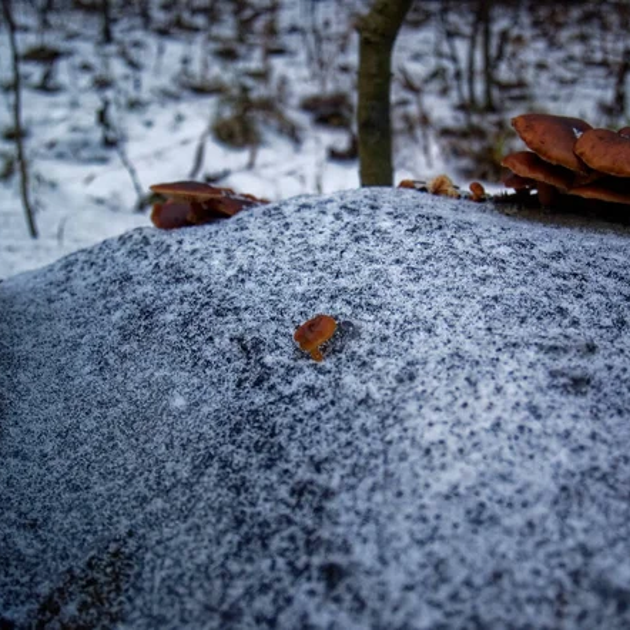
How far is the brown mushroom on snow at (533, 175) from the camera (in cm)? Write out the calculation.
Endpoints: (502, 159), (567, 193)
Actual size ≈ 3.9 cm
Apparent size = sqrt((567 - 502)^2 + (193 - 159)^2) = 73 px
Focal length ≈ 670 px
Depth = focal length * actual size / apparent size = 670 * 3.9 / 73 = 35.8 cm
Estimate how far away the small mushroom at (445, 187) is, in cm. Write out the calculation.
Endpoints: (426, 184), (459, 190)
Actual size ≈ 2.1 cm
Apparent size = sqrt((459 - 426)^2 + (190 - 184)^2) = 34 px
Depth = focal length * actual size / apparent size = 670 * 2.1 / 34 = 41.4 cm
